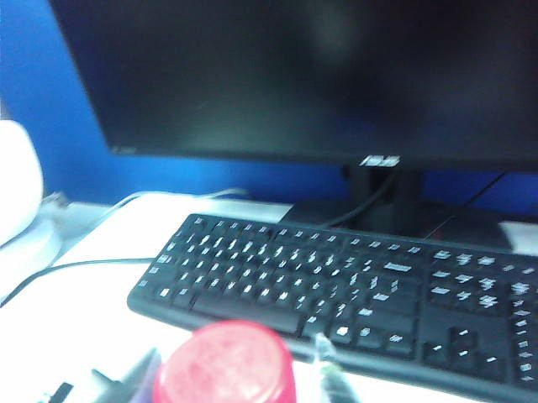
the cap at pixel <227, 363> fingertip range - 0.6 in.
